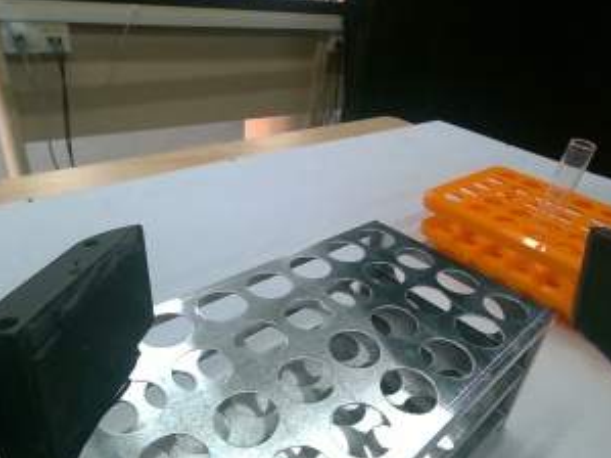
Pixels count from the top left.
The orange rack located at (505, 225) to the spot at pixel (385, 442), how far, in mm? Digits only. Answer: 234
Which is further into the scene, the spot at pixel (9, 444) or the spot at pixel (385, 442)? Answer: spot at pixel (385, 442)
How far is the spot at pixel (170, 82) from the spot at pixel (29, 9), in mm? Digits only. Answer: 462
